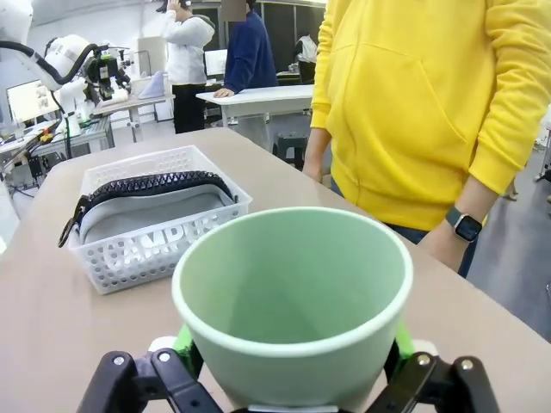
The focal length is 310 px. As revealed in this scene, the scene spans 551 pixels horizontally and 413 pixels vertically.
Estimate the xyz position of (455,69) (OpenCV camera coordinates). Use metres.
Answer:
(0.257, -0.207, 0.365)

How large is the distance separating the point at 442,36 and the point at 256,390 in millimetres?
477

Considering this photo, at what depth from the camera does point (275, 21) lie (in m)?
4.881

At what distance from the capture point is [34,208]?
0.530 metres

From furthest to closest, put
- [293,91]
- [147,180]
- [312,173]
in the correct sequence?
[293,91], [312,173], [147,180]

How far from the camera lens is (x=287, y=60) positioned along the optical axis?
5276mm

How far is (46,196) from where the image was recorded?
0.582 m

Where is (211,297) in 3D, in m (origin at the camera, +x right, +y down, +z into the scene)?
(-0.025, 0.033, 0.117)

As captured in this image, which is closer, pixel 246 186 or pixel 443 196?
pixel 443 196

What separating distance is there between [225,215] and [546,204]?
10.068 feet

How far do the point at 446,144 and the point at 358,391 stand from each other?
420 millimetres

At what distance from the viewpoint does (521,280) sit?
1.326 meters

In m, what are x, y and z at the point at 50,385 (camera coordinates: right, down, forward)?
(-0.208, 0.158, 0.202)

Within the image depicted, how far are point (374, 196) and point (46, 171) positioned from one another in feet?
7.249

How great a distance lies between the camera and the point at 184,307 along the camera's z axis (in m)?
0.087

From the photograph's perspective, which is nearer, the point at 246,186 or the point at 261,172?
the point at 246,186

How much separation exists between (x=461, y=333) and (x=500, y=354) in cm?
4.8

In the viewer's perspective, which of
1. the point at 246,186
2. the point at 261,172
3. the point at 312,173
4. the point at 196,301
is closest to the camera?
the point at 196,301

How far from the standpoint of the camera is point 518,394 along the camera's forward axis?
177 mm

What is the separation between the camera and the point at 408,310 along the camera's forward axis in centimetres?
28.9

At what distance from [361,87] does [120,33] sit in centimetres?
546.3

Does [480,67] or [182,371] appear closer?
[182,371]

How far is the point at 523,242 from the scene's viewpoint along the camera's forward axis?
5.369 ft
